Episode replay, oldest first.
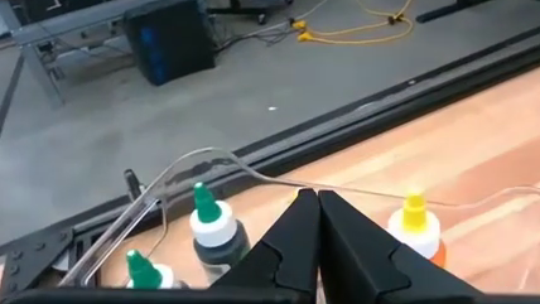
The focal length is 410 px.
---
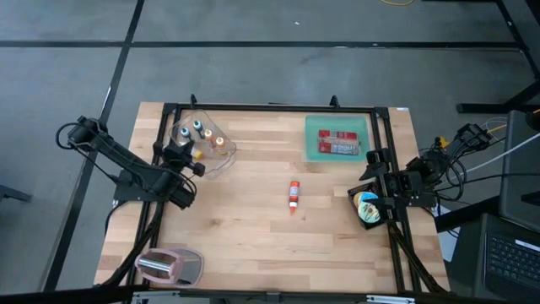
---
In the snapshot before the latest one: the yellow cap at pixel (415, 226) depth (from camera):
0.7 ft
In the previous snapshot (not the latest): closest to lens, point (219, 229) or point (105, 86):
point (219, 229)
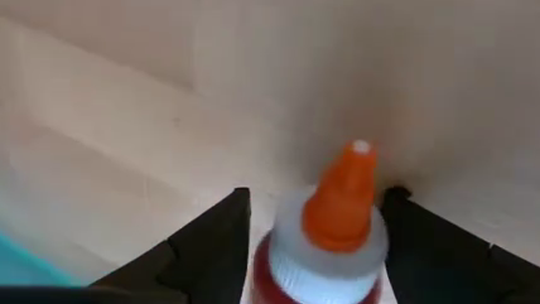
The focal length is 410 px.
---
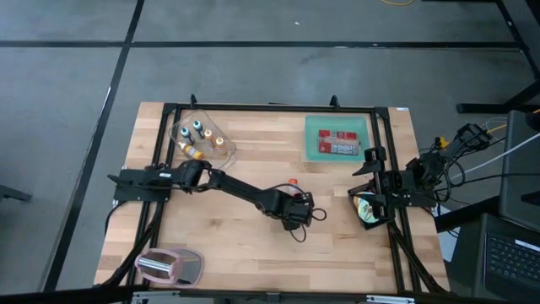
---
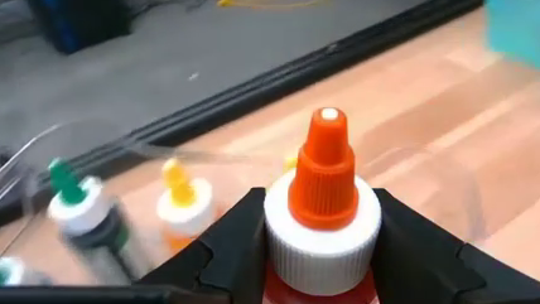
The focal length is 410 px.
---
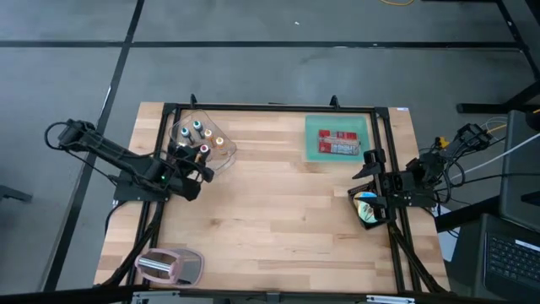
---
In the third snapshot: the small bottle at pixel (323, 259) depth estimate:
0.3 ft
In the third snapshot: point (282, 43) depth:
0.3 ft
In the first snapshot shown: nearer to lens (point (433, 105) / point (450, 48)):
point (433, 105)
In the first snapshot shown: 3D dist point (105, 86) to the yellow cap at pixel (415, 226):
9.9 ft
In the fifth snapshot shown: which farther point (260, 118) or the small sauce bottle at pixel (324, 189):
point (260, 118)
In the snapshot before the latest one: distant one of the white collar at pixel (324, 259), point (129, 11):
point (129, 11)
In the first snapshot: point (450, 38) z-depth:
8.1 ft
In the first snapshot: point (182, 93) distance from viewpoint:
8.5 ft
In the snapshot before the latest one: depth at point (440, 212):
1.0 ft
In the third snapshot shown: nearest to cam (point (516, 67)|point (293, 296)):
point (516, 67)
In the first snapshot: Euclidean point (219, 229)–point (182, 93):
7.9 ft
